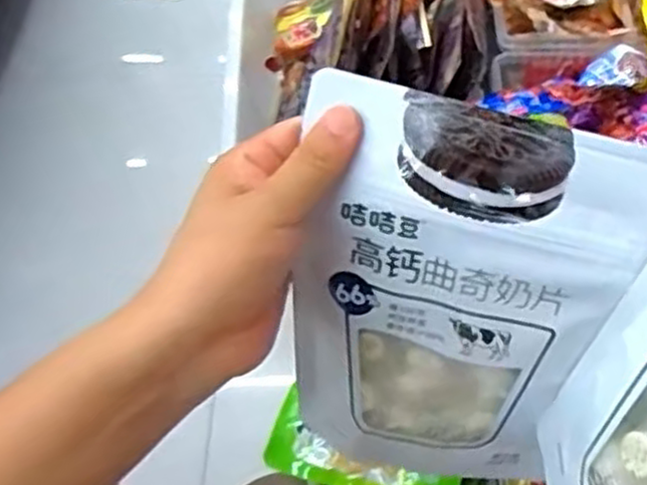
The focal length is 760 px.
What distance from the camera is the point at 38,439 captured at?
31.7cm

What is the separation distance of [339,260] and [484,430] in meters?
0.133

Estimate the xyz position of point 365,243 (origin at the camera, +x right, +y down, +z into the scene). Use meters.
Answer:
(0.021, 0.001, 0.352)

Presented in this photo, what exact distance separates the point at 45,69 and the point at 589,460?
109.6cm

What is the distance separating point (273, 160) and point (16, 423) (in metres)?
0.146

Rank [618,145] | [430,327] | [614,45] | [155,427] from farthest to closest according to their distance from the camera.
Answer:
1. [614,45]
2. [430,327]
3. [155,427]
4. [618,145]

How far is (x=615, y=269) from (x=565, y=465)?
0.375 feet

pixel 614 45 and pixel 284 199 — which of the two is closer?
pixel 284 199

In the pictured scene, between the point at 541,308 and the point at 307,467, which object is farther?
the point at 307,467

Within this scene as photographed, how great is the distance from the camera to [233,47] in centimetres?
105.1

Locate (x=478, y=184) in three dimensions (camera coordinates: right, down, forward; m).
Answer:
(0.068, -0.025, 0.323)

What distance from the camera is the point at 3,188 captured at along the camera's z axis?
114.1cm

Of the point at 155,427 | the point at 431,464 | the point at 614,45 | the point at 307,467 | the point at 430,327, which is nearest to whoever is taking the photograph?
the point at 155,427

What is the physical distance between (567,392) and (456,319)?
7.3 centimetres

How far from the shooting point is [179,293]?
0.313 meters

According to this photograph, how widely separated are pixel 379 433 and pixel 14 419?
0.620 ft

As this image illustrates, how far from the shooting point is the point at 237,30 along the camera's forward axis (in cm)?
107.1

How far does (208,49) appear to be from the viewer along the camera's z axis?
1.262 meters

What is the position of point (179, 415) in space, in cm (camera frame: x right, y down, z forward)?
(-5.9, 7.3, 33.2)

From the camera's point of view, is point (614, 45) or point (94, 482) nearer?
point (94, 482)

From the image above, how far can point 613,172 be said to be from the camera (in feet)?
0.987

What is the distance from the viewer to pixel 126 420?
0.321 metres

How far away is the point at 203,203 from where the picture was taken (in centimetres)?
33.2
